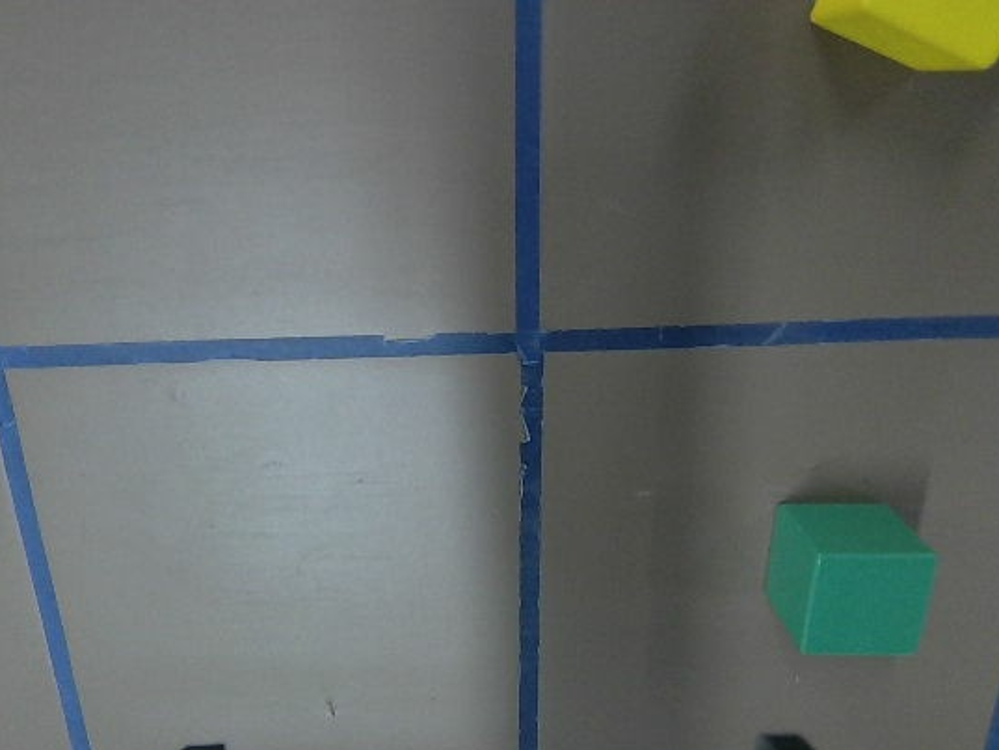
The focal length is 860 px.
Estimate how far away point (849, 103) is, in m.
0.331
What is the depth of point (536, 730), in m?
0.452
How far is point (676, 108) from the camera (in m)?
0.335
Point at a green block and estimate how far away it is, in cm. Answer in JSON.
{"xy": [849, 566], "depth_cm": 35.2}
